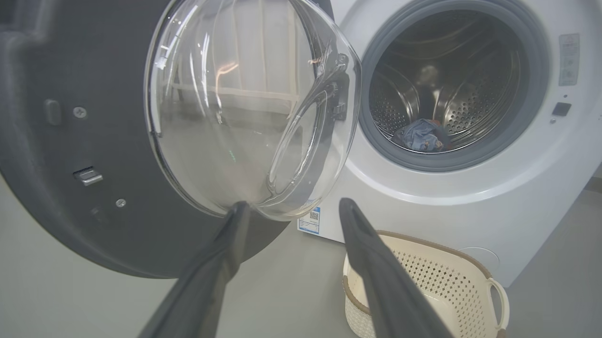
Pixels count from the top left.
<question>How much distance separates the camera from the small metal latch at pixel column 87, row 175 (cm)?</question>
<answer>13.8</answer>
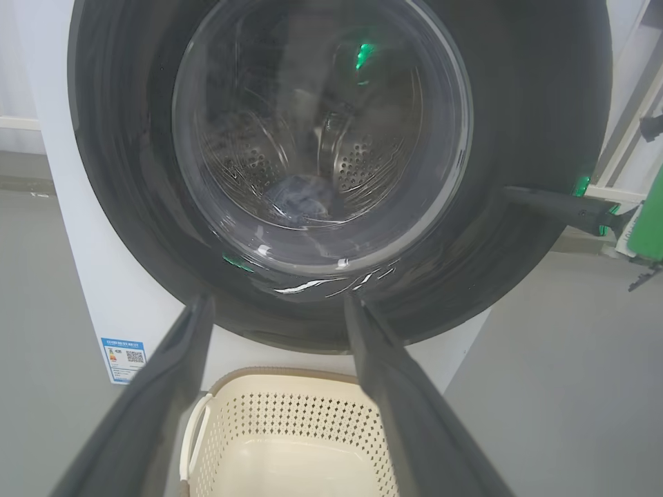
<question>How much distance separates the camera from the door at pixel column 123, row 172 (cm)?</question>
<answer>31.5</answer>
